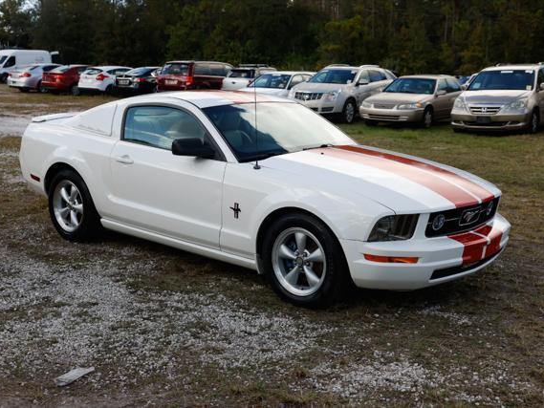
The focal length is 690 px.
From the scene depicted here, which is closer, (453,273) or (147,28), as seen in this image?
(453,273)

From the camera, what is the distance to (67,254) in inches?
244

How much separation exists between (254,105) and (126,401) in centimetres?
302

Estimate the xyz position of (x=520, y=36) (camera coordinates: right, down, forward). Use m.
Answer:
(14.56, -9.80, 40.26)

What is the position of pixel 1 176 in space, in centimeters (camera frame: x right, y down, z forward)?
(-405, -41, 1028)

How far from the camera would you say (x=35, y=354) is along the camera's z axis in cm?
414

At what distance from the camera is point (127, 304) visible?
195 inches

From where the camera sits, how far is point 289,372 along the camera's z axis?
12.7 ft

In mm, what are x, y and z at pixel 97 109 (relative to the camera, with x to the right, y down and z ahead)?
(-1629, -886, 6429)

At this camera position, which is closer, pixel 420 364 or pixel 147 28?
pixel 420 364

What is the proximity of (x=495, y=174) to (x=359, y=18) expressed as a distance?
1559 inches

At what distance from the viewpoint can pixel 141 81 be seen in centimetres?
2975

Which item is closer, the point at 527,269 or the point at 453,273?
the point at 453,273

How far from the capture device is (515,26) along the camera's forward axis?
132 ft

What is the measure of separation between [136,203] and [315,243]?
6.04 feet

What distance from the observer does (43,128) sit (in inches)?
270

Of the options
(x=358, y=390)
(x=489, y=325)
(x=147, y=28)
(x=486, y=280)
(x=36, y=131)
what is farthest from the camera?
(x=147, y=28)

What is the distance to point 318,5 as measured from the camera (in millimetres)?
63534

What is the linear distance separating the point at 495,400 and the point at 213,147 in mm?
2819

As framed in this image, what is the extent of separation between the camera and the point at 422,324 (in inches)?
181

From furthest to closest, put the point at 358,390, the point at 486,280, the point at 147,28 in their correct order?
the point at 147,28 > the point at 486,280 > the point at 358,390

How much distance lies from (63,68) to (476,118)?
23.1 meters

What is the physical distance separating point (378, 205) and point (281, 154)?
1.14 meters
